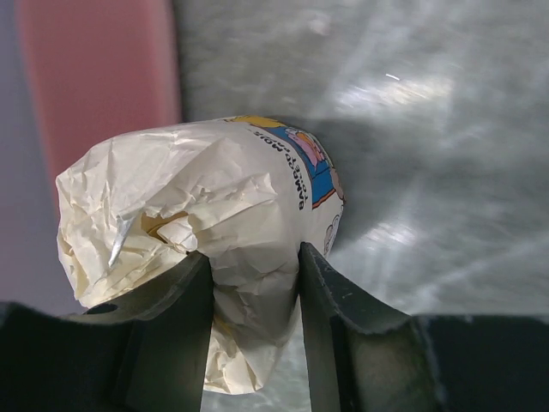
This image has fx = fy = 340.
(1) I'd like the distance from the camera to the cream-wrapped paper towel roll seen at (206, 223). (in meters)
Solution: 0.115m.
(2) Any idea how far the cream-wrapped paper towel roll seen at (206, 223) is from the spot at pixel (463, 39)? (in meters)
Solution: 0.162m.
(3) Which has the larger depth value, the spot at pixel (277, 342) or the spot at pixel (463, 39)?
Solution: The spot at pixel (463, 39).
(4) Is the spot at pixel (325, 99) less than 0.3m away from where the picture was taken?
Solution: Yes.
(5) Less than 0.67m from the camera: is that where the spot at pixel (21, 287) is?
Solution: Yes.
(6) Please tell me the depth of the spot at pixel (64, 293) as seen from the camera. (in meters)
Solution: 0.414m.
(7) which one is more distant the spot at pixel (189, 385) or the spot at pixel (261, 44)
Solution: The spot at pixel (261, 44).
